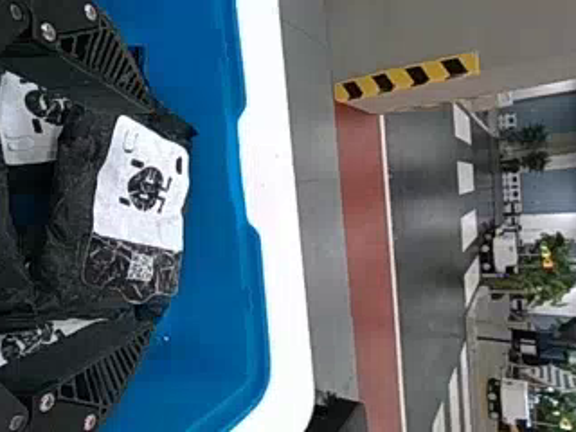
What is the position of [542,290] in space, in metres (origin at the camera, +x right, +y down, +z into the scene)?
(5.163, 1.517, 7.814)

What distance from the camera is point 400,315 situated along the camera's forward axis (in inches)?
136.03

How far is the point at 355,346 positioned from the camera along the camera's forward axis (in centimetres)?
269.6

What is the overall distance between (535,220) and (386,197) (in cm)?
1096.4

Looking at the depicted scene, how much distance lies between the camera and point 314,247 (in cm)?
208.2

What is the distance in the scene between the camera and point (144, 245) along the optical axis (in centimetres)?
20.9

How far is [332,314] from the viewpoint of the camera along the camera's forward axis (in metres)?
2.227

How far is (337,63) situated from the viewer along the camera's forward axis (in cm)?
232.0

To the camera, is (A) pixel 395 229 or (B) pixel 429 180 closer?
(A) pixel 395 229

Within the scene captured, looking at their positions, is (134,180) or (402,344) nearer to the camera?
(134,180)

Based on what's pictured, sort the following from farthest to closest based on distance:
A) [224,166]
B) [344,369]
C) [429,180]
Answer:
[429,180] → [344,369] → [224,166]

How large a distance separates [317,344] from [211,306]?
6.292 ft

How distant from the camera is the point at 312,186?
6.876 feet

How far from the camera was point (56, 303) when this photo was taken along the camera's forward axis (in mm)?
183

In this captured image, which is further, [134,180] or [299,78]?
[299,78]

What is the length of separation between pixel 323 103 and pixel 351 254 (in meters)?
1.032

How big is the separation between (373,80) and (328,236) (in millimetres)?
935

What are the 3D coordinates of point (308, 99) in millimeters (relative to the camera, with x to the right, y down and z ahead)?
(111, -626, 2099)

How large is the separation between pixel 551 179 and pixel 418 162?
10000 millimetres

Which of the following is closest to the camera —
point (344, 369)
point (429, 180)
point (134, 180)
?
point (134, 180)

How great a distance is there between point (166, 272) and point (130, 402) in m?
0.096

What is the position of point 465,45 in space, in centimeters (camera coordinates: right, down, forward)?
(89.5, -86.0, 194.6)

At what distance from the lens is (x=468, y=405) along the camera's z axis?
19.403 ft
